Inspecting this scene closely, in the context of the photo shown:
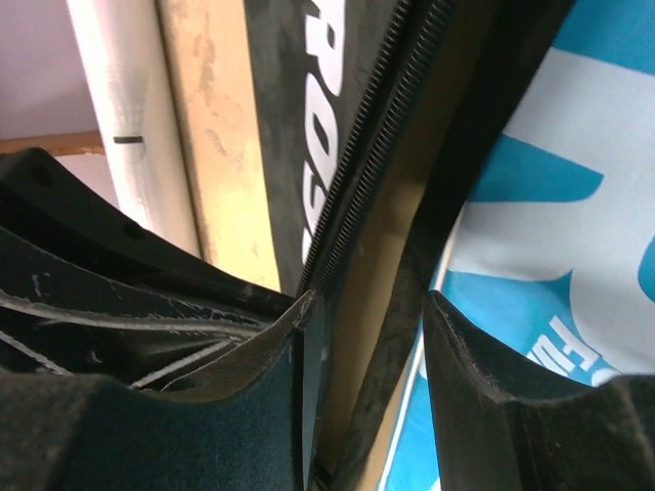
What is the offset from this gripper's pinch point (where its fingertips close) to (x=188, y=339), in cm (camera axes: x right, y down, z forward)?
(-6.5, 1.6, 1.8)

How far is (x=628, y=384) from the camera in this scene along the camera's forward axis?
0.031 meters

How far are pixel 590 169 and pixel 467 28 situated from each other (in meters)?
0.058

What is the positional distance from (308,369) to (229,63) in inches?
10.65

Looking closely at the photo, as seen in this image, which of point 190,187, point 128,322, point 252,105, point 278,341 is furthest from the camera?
point 190,187

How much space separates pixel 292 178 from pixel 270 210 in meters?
0.054

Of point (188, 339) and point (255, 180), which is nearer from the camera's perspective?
point (188, 339)

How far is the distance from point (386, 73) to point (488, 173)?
0.051m

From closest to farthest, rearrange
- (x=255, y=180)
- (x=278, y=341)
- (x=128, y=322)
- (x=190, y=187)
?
(x=278, y=341), (x=128, y=322), (x=255, y=180), (x=190, y=187)

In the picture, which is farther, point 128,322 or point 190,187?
point 190,187

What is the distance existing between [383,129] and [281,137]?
160 mm

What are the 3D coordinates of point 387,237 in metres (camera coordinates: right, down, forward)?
(0.026, -0.003, 0.193)

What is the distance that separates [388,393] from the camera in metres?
0.229

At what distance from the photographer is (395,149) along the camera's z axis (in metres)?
0.129

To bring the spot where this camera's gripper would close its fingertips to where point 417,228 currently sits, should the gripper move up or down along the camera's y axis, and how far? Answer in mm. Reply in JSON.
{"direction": "up", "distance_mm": 25}

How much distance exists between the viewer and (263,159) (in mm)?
313

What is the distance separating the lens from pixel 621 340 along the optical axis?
0.123m

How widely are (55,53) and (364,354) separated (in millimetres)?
573

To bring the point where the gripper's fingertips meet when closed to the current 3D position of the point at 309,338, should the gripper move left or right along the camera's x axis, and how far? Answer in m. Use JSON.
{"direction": "left", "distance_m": 0.020}

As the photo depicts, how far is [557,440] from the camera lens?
4.3 centimetres

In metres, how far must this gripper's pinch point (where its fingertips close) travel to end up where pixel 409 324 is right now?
0.062

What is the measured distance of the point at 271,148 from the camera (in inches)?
11.62

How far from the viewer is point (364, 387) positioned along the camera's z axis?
0.767ft

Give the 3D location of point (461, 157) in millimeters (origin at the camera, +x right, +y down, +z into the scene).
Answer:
(47, -31, 153)

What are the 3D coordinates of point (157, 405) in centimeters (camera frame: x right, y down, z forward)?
(-1.6, 1.5, 4.4)

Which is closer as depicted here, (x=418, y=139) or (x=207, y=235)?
(x=418, y=139)

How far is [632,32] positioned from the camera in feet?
0.334
